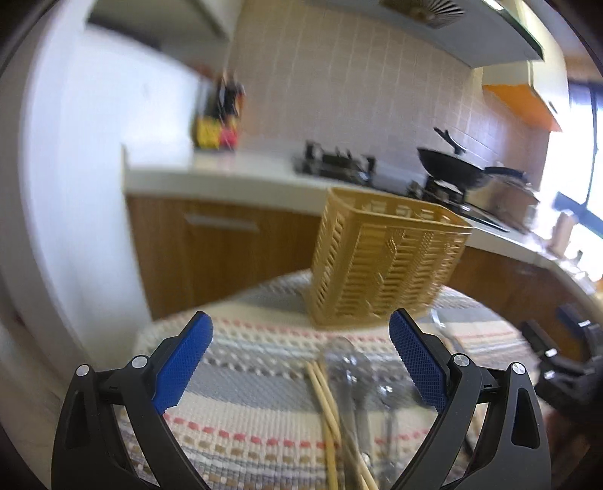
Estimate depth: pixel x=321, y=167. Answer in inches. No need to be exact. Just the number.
24
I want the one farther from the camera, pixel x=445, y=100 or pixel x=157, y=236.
pixel x=445, y=100
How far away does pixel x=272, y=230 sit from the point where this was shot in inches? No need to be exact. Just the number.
17
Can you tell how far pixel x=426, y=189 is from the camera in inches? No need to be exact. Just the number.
28
